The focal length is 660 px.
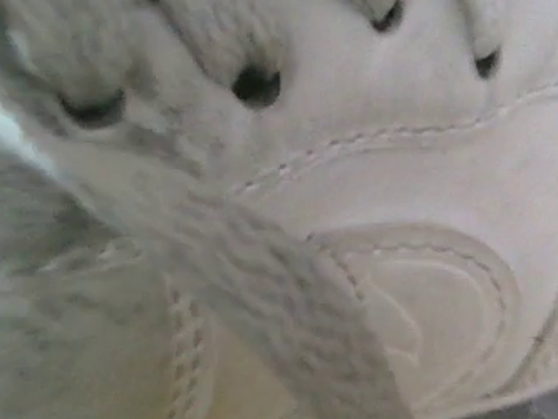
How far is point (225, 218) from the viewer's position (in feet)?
0.188

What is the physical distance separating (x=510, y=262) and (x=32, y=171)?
5.2 cm

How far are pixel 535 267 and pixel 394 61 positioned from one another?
32mm

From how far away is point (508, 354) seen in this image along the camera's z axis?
80mm

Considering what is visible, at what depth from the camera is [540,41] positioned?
0.070m

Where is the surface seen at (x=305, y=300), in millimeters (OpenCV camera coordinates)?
(3, 9, 62)

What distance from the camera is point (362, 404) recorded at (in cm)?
6.9

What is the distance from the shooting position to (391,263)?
0.070m

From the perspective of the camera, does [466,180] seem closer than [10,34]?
No

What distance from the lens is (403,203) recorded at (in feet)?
0.225

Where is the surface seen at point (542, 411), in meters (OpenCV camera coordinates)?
(0.055, 0.042, 0.128)

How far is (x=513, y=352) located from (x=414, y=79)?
0.039m

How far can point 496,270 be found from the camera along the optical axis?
7.5cm

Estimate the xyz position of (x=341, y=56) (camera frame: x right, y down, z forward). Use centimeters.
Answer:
(0.6, -1.4, 6.3)

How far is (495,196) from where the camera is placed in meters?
0.072

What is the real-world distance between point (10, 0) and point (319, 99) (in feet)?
0.085

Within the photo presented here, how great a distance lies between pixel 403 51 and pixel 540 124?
20mm

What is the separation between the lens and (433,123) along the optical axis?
0.067 m
